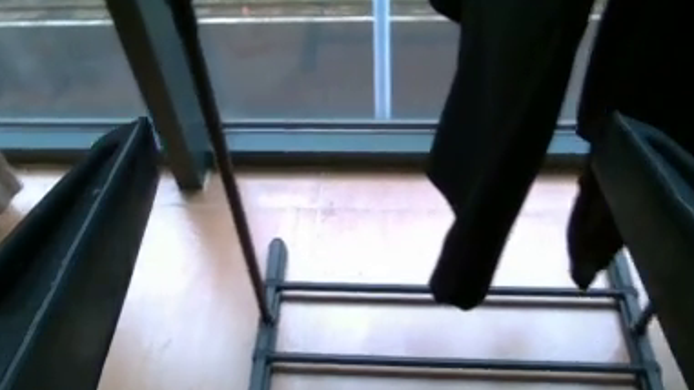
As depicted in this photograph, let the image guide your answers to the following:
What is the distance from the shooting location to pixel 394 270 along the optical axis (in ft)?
4.44

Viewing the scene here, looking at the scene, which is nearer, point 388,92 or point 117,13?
point 117,13

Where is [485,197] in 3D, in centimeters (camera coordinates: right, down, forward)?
(10.7, 0.1, 45.9)

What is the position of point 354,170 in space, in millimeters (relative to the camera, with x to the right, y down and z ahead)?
(19, -67, 1557)

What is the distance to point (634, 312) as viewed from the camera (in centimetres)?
121.9

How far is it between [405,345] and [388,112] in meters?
0.57

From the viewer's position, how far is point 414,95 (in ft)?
4.70

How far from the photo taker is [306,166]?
156.9cm

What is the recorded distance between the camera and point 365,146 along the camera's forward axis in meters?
1.51

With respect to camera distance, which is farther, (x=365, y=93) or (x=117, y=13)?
(x=365, y=93)

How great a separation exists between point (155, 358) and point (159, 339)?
0.129 ft

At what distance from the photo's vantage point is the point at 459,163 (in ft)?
1.70

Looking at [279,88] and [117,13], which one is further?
[279,88]

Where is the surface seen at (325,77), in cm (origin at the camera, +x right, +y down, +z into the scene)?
(-5.1, -28.0, 138.1)

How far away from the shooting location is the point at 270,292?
1.27 m

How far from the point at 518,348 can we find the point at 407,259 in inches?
12.13

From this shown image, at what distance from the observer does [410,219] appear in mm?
1447

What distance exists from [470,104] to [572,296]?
36.01 inches

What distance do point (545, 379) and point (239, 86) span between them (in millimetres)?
926

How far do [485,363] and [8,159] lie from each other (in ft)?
4.05

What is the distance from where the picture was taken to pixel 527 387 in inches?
45.77
